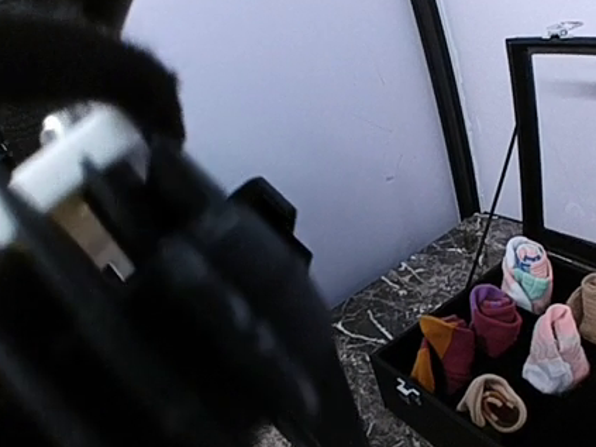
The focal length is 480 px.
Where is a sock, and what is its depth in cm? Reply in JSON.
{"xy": [495, 316], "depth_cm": 45.0}
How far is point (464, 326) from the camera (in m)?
0.453
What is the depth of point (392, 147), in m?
0.762
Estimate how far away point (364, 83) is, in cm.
70.1
